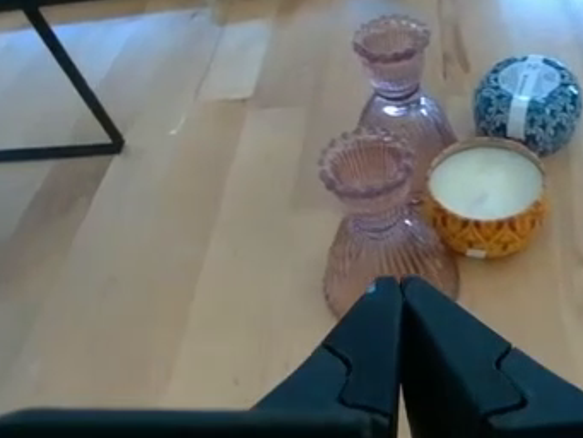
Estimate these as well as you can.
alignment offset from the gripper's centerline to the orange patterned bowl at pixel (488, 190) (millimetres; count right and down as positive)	(61, 32)
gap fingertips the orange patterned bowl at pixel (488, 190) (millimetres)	179
